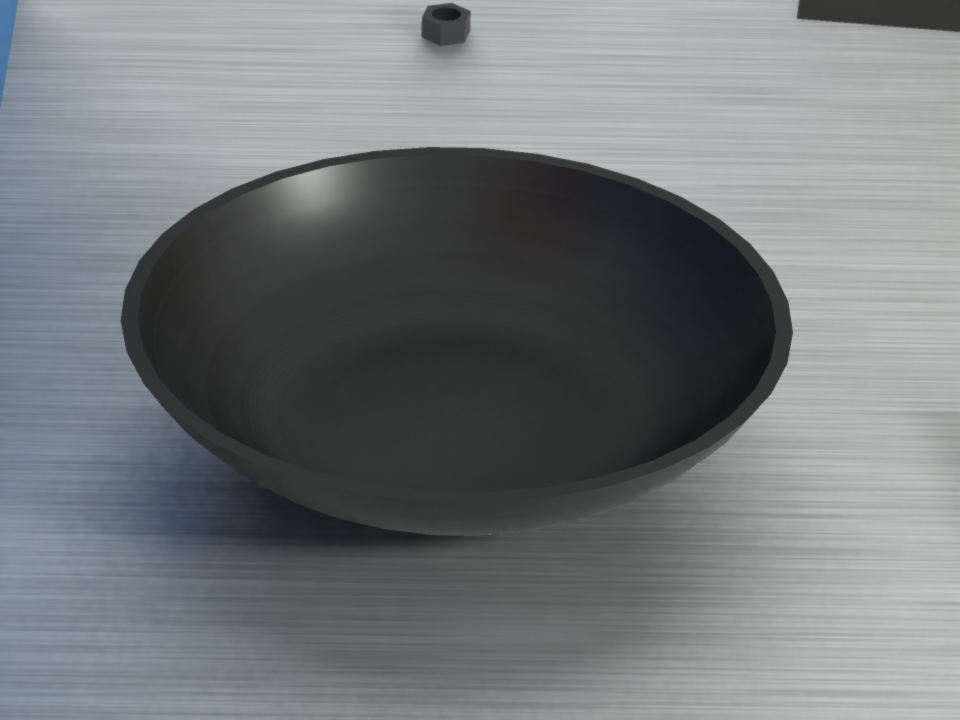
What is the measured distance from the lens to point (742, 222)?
0.726 metres

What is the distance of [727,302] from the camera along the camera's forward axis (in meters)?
0.663

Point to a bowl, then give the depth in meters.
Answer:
(456, 336), 0.680 meters

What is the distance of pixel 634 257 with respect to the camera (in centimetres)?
68.2

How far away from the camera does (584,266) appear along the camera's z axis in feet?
2.248

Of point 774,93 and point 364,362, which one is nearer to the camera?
point 364,362

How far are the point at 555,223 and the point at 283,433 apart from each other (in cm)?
7.4

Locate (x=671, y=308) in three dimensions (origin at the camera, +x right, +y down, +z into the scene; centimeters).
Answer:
(3.5, -0.9, 67.2)

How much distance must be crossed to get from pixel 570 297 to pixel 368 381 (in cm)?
4.4

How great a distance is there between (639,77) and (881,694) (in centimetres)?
21.4

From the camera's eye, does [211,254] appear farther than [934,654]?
Yes

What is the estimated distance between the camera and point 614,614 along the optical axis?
61.5 cm

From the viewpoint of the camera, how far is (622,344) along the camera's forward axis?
2.212 feet

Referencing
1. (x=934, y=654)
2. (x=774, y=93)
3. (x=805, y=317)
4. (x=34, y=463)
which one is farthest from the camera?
(x=774, y=93)

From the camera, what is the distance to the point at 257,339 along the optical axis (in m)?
0.669

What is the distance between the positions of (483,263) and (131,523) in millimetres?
95

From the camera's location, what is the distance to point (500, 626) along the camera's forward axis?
2.004 feet

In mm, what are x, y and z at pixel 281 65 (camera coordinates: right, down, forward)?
(-42, -63, 776)
